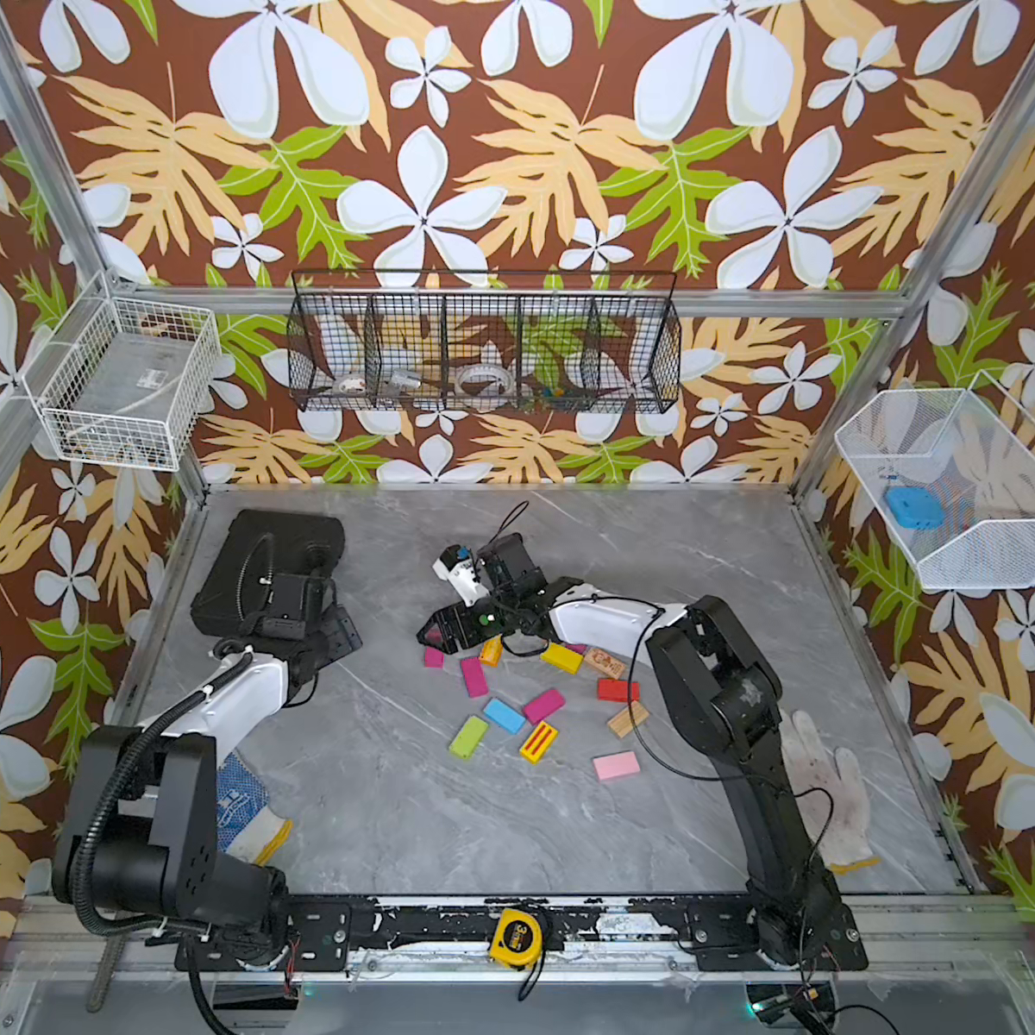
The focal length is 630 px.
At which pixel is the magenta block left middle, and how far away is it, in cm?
(473, 672), 98.2 cm
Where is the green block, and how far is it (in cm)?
(463, 744), 90.2 cm
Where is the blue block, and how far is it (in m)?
(509, 718), 0.922 m
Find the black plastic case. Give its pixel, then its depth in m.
(256, 546), 1.062 m
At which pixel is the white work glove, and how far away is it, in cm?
(818, 773), 88.1 cm
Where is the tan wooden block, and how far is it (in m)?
(621, 724), 0.921 m
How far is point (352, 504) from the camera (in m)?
1.208
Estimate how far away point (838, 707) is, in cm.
95.6
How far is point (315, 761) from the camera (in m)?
0.893
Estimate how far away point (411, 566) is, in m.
1.120
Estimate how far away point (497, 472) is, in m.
1.247
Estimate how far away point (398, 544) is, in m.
1.147
